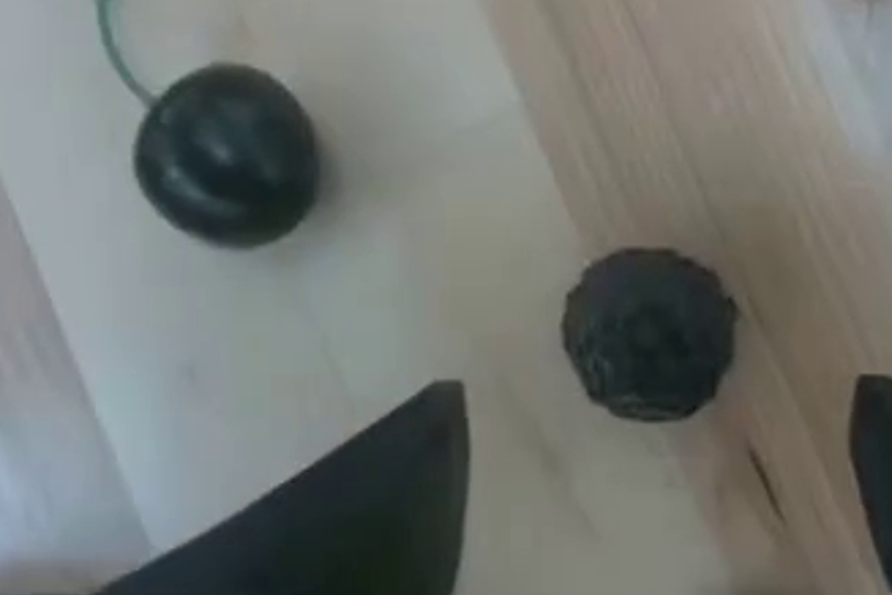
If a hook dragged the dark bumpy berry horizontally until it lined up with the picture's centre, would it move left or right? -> left
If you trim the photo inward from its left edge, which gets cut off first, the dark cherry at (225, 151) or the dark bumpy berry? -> the dark cherry
